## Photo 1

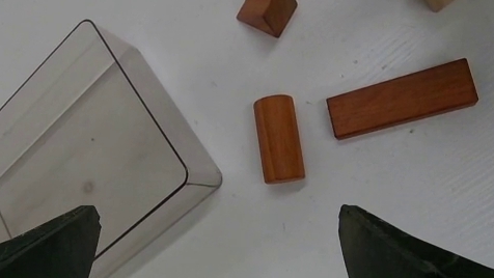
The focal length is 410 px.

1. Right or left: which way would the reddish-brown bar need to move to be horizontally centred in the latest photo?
left
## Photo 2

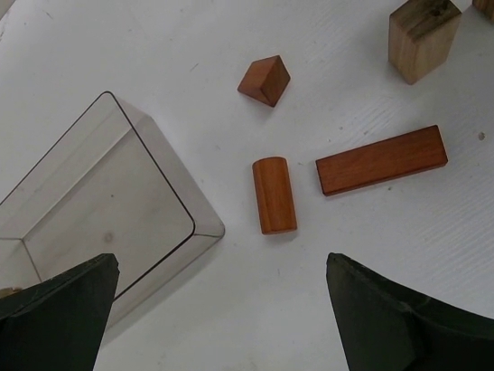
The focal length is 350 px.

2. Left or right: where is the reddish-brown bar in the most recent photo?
right
